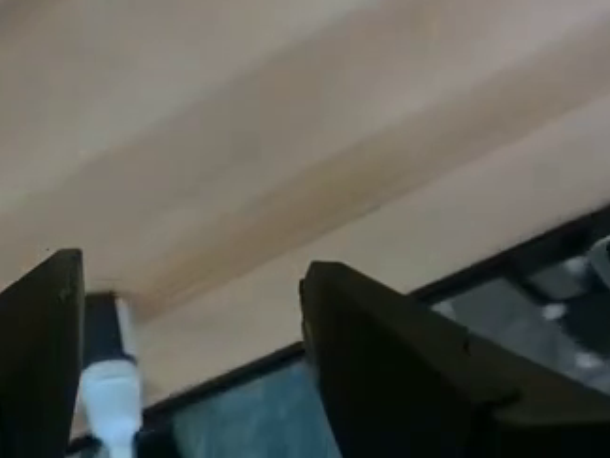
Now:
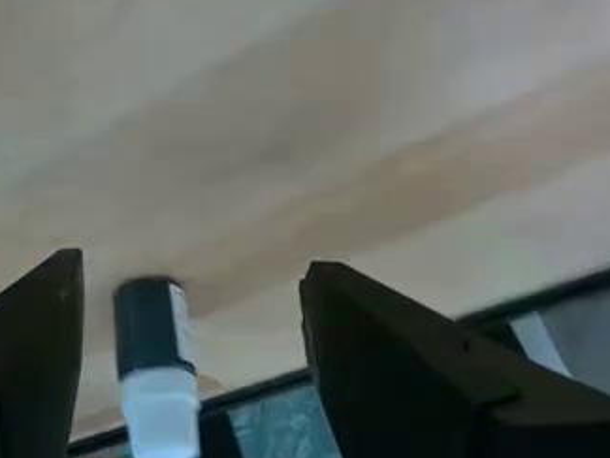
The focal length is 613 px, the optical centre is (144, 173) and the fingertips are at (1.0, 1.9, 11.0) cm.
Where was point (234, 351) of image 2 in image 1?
[173, 356]
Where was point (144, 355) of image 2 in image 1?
[97, 350]
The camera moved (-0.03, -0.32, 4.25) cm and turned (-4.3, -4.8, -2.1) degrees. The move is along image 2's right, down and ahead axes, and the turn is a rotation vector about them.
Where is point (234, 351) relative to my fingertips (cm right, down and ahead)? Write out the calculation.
Match in image 1: (173, 356)
Lens distortion: small
Without the rotation = (173, 356) rotated by (4.3, 4.8, 2.1) degrees = (218, 310)
Parallax in y = 310 - 351 = -41 px
Pixels from centre = 310 - 173 = 137 px
Depth = (focal length · move down - pixels from centre · move ahead) / parallax = (613 · (-0.32) - 137 · 4.25) / (-41) = (-196.16 - 582.25) / (-41) = -778.41 / (-41) = 19.0 cm
Right of the camera = (x - centre x) · depth / focal length = (234 - 144) · 19.0 / 613 = 2.8 cm
Down from the camera = (y - centre y) · depth / focal length = (351 - 173) · 19.0 / 613 = 5.5 cm
Offset = (right, down, depth) - fingertips = (2.8, 5.5, 19.0) - (1.0, 1.9, 11.0) = (1.8, 3.6, 8.0) cm
Between the fingers? no
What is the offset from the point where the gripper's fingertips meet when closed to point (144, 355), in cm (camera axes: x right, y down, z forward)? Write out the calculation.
Match in image 1: (97, 350)
Lens distortion: small
Without the rotation = (97, 350) rotated by (4.3, 4.8, 2.1) degrees = (143, 300)
Parallax in y = 300 - 355 = -55 px
Pixels from centre = 300 - 173 = 127 px
Depth = (focal length · move down - pixels from centre · move ahead) / parallax = (613 · (-0.32) - 127 · 4.25) / (-55) = (-196.16 - 539.75) / (-55) = -735.91 / (-55) = 13.4 cm
Right of the camera = (x - centre x) · depth / focal length = (144 - 144) · 13.4 / 613 = 0.0 cm
Down from the camera = (y - centre y) · depth / focal length = (355 - 173) · 13.4 / 613 = 4.0 cm
Offset = (right, down, depth) - fingertips = (0.0, 4.0, 13.4) - (1.0, 1.9, 11.0) = (-1.0, 2.1, 2.4) cm
Between the fingers? no
